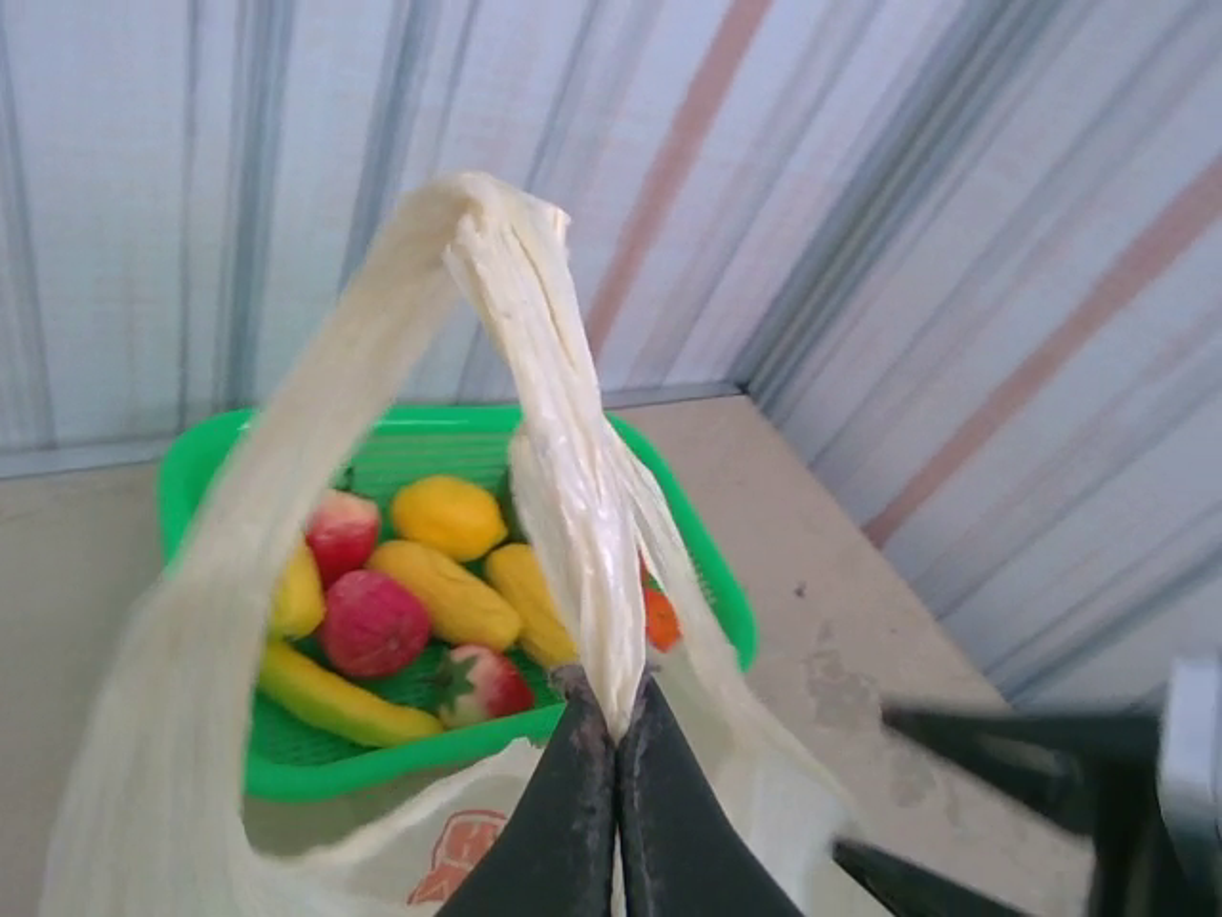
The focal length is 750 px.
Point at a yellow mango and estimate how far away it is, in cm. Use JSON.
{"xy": [447, 516], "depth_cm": 55.3}
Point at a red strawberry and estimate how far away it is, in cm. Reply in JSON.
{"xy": [373, 621], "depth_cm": 46.2}
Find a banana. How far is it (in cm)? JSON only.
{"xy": [344, 698], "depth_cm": 45.3}
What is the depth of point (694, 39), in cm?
58.8
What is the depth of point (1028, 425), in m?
0.76
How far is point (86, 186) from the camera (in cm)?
44.2
